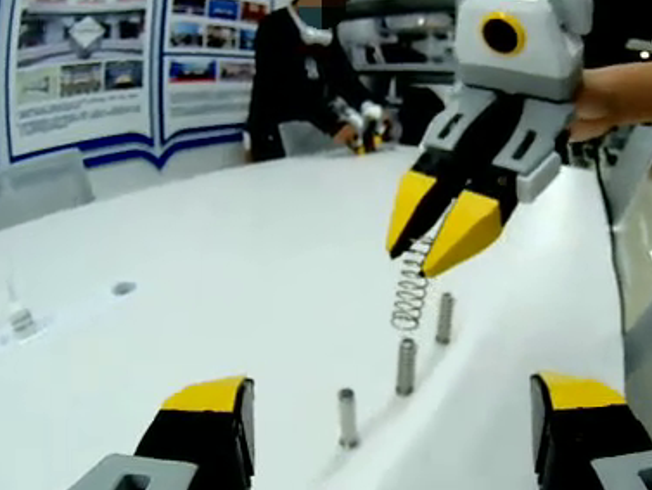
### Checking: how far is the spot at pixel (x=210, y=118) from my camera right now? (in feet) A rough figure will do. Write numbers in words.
Eight feet

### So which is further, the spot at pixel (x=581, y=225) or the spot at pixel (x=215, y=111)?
The spot at pixel (x=215, y=111)

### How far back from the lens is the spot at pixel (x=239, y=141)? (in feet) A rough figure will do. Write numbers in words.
Nine feet

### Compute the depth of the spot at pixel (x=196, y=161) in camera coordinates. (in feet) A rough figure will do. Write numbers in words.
Eight feet

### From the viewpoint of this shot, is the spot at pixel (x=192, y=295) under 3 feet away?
Yep

